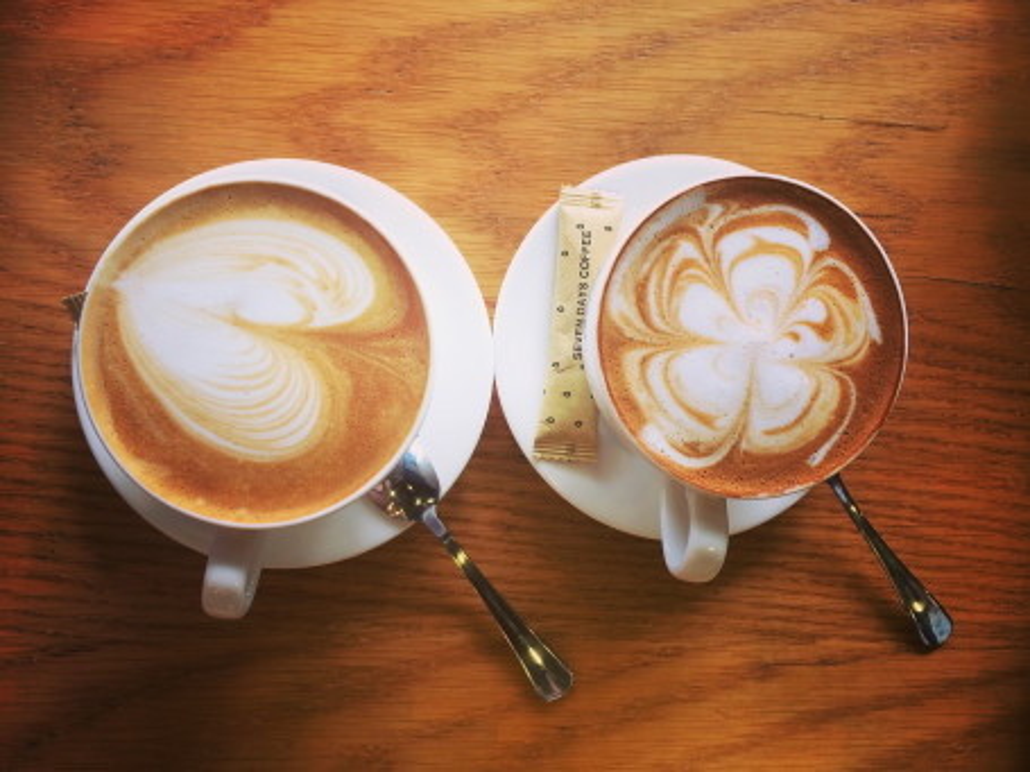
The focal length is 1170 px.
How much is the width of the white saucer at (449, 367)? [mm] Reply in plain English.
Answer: That'd be about 149 mm.
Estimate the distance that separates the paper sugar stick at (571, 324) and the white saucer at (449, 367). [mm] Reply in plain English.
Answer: About 47 mm apart.
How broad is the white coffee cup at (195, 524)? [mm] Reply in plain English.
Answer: Just about 115 mm.
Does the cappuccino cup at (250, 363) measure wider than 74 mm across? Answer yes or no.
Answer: Yes.
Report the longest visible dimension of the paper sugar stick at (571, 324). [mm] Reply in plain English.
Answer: Around 98 mm, longest side.
